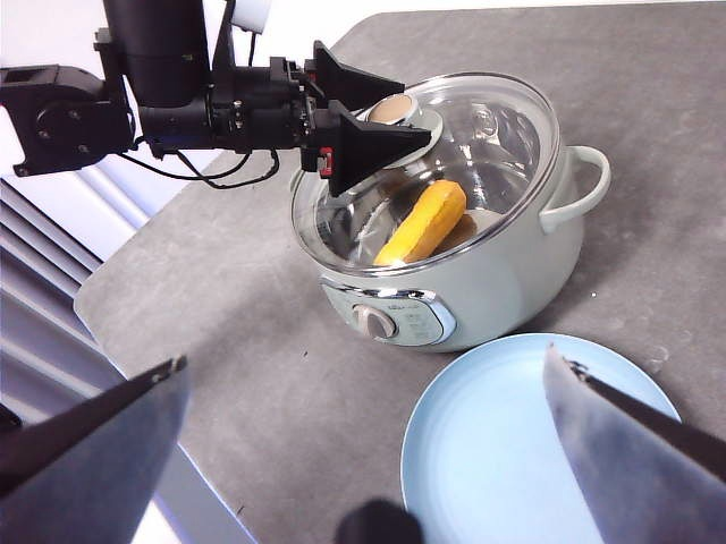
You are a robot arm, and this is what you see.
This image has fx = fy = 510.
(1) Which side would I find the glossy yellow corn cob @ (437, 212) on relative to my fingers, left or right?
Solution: right
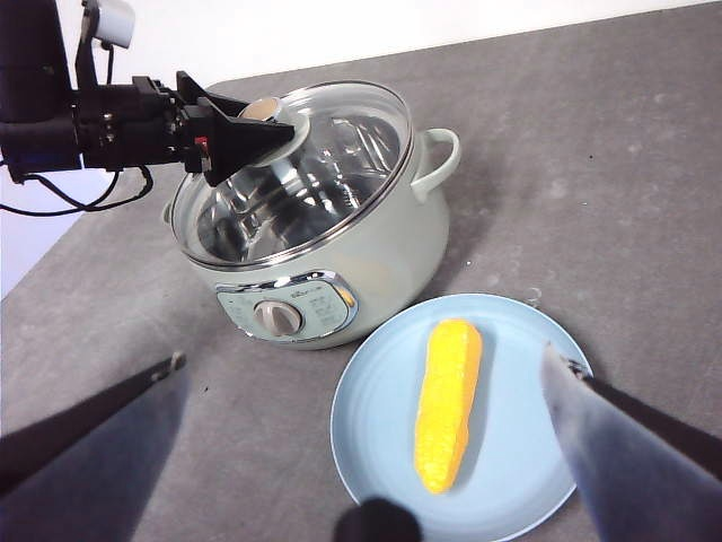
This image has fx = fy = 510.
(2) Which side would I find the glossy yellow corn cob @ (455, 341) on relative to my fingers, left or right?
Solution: right
